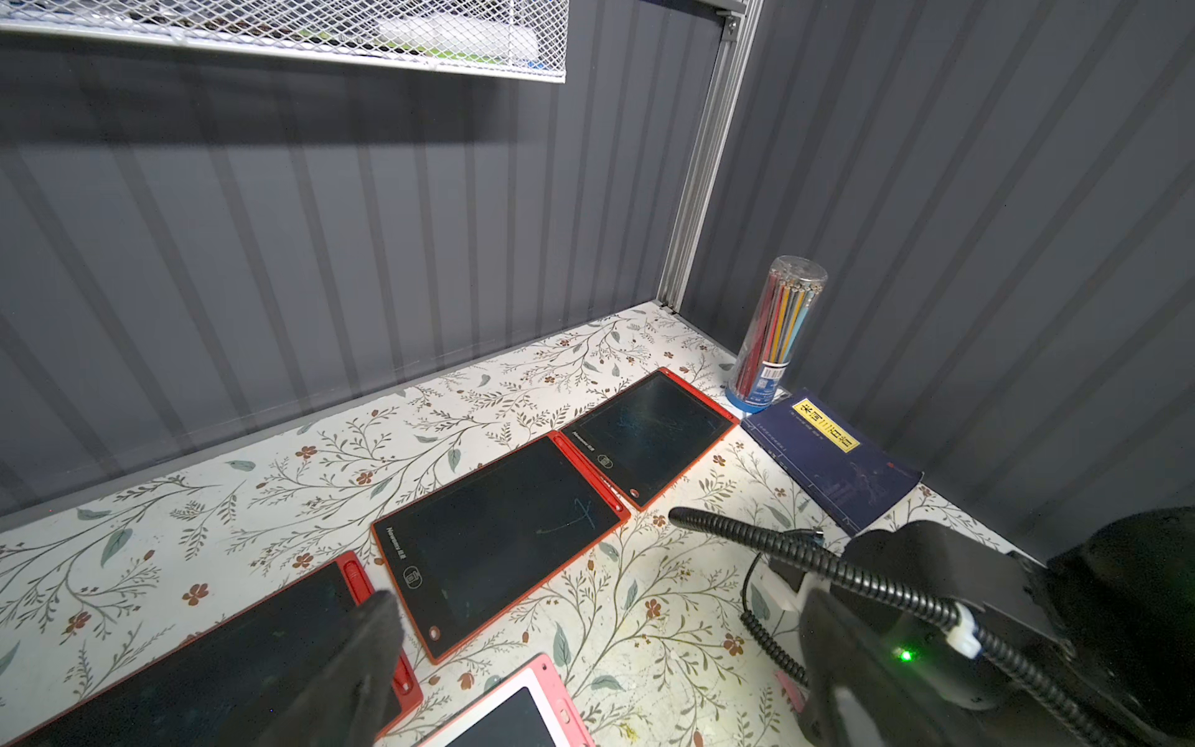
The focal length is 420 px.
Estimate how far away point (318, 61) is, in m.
0.360
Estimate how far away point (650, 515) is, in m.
0.457
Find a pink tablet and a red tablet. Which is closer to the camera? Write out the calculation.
Pink tablet: at (524, 714), depth: about 31.2 cm
Red tablet: at (487, 535), depth: about 40.8 cm
Depths: 31.2 < 40.8
Answer: pink tablet
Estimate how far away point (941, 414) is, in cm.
56.9
